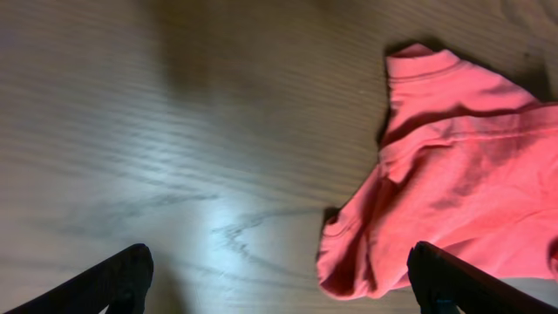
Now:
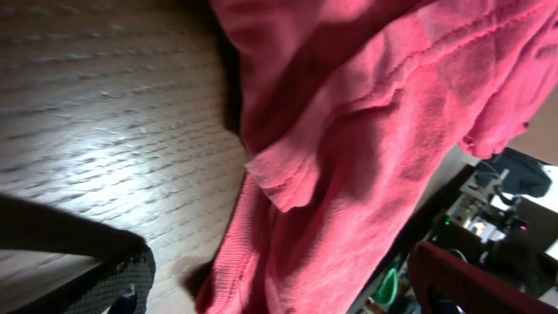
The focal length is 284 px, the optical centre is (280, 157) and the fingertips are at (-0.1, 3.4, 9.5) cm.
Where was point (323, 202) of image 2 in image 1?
[408, 182]
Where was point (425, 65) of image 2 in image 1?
[472, 139]
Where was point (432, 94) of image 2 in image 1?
[475, 155]
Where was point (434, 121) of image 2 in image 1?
[475, 168]
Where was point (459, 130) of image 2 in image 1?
[491, 177]
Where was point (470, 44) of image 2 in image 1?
[501, 139]
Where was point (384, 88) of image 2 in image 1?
[447, 137]
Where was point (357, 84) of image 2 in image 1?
[434, 132]
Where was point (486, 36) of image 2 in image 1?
[511, 137]
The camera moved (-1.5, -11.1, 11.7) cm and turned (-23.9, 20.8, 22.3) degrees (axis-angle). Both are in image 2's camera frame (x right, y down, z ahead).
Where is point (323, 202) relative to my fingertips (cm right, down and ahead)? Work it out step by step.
Match in image 1: (408, 182)
Lens distortion: small
Corrected for the turn = (408, 182) rotated by (23.9, -20.8, -22.3) degrees = (280, 33)
Disparity in y = 33 - 202 = -169 px
Pixels from centre = 33 - 157 = -124 px
Depth = (focal length * move down - pixels from centre * move ahead) / disparity = (284 * (-11.1) - (-124) * 11.7) / (-169) = (-3152.4 - (-1450.8)) / (-169) = -1701.6 / (-169) = 10.1 cm
Right of the camera = (x - centre x) * depth / focal length = (323 - 280) * 10.1 / 284 = 1.5 cm
Down from the camera = (y - centre y) * depth / focal length = (202 - 157) * 10.1 / 284 = 1.6 cm
Offset = (right, down, depth) - fingertips = (1.5, 1.6, 10.1) - (-0.1, 3.4, 9.5) = (1.6, -1.8, 0.6) cm
Would closing now pinch that exact spot? maybe
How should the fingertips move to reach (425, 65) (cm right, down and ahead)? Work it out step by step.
Match in image 1: (472, 139)
Lens distortion: small
Corrected for the turn = (472, 139) rotated by (23.9, -20.8, -22.3) degrees = (323, -32)
Disparity in x = 323 - 425 = -102 px
Pixels from centre = 323 - 280 = 43 px
Depth = (focal length * move right - pixels from centre * move ahead) / disparity = (284 * (-1.5) - 43 * 11.7) / (-102) = (-426 - 503.1) / (-102) = -929.1 / (-102) = 9.1 cm
Right of the camera = (x - centre x) * depth / focal length = (425 - 280) * 9.1 / 284 = 4.6 cm
Down from the camera = (y - centre y) * depth / focal length = (65 - 157) * 9.1 / 284 = -2.9 cm
Offset = (right, down, depth) - fingertips = (4.6, -2.9, 9.1) - (-0.1, 3.4, 9.5) = (4.7, -6.3, -0.4) cm
Would closing now pinch that exact spot? no
